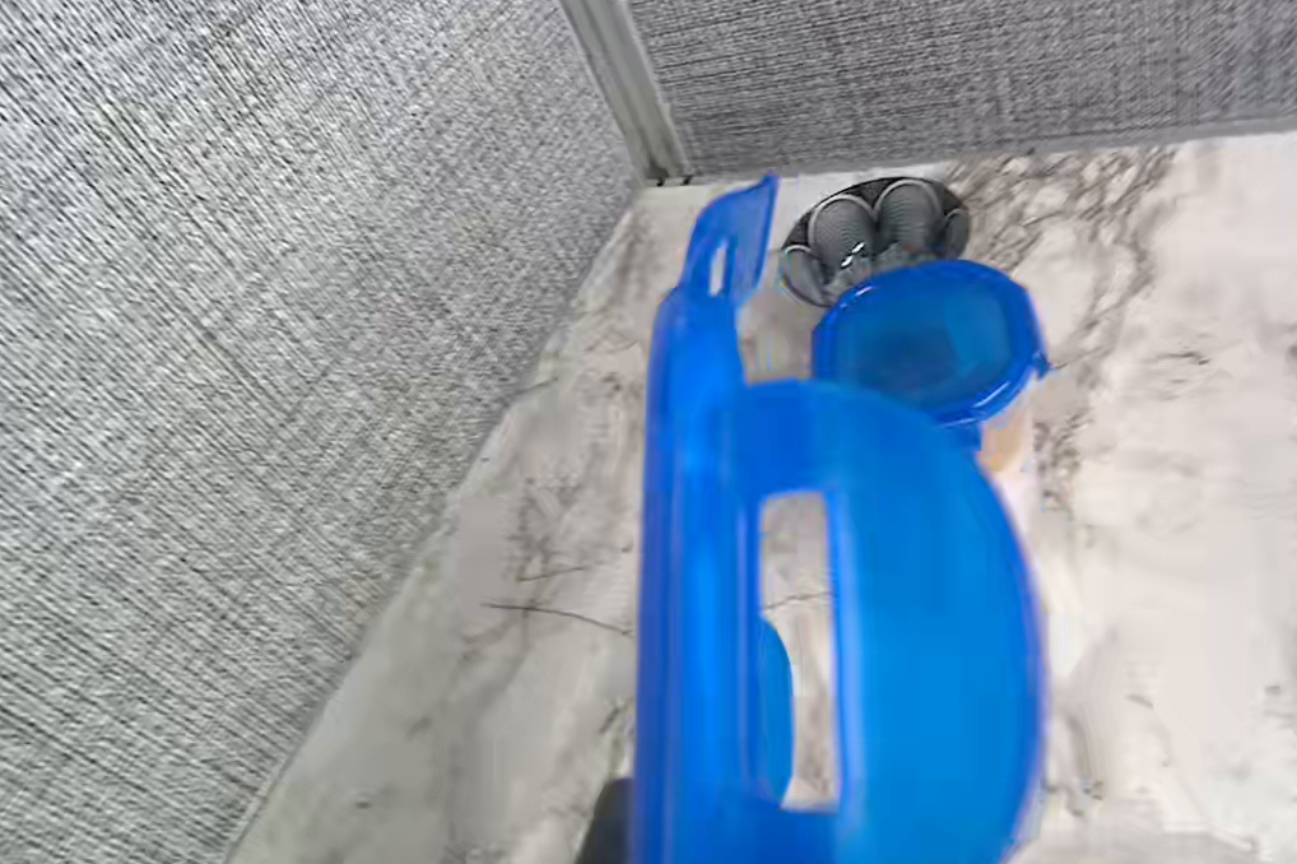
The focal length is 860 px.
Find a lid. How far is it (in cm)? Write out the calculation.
Location: (935, 337)
Edge pixels: (841, 299), (1038, 373)
Apparent span = sqrt((1038 - 841)^2 + (373 - 299)^2) = 210 px
True span ≈ 7.8 cm
Distance = focal length * true span / apparent span = 860 * 7.8 / 210 = 31.9 cm
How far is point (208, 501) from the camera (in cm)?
49.6
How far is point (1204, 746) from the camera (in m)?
0.32
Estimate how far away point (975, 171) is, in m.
0.60
